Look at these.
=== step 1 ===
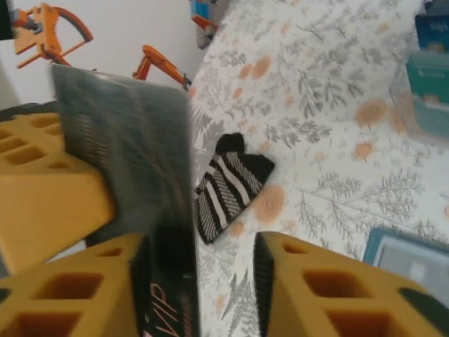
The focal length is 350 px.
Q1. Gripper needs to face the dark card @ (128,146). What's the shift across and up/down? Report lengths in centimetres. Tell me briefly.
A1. Correction is 1.9 centimetres left and 2.7 centimetres up.

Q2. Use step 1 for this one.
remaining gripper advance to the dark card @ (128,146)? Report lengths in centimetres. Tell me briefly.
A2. Around 0.8 centimetres forward.

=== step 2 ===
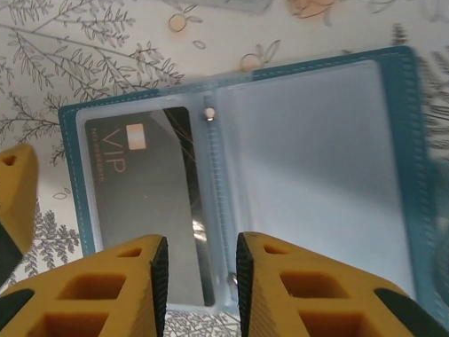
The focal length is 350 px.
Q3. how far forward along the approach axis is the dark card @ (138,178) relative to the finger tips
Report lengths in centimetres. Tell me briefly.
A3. Roughly 6.1 centimetres ahead of the tips.

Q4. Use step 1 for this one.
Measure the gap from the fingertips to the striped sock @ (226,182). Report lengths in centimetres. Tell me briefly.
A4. That's about 35.9 centimetres.

